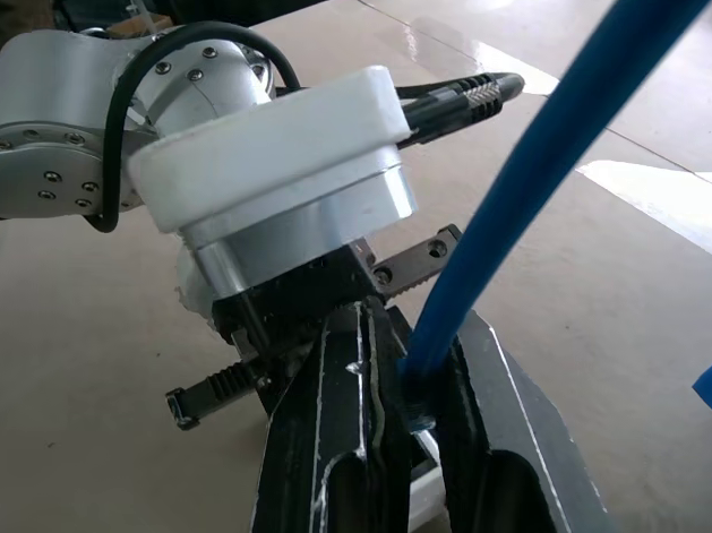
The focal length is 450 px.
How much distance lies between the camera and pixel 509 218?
5.4 centimetres

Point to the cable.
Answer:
(528, 166)

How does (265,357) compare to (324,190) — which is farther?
(265,357)

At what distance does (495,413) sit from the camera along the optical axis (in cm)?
6.1

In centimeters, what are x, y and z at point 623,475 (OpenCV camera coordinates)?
(8.3, 6.5, 13.8)

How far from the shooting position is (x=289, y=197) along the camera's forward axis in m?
0.092

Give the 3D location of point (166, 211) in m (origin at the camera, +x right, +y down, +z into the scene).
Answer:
(-0.037, -0.011, 0.088)

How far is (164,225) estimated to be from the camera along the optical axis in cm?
9.0

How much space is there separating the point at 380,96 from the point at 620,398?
0.443 feet

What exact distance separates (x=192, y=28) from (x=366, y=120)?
0.083 meters

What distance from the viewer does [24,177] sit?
0.162m

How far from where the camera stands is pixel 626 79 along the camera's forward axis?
4.4 centimetres

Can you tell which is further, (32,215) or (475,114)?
(32,215)

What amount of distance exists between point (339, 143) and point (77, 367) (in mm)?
198

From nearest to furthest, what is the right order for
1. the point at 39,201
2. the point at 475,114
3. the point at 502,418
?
the point at 502,418, the point at 475,114, the point at 39,201

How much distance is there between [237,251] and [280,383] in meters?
0.054

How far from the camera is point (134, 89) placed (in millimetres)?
143

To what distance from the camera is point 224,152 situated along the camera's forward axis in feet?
0.283
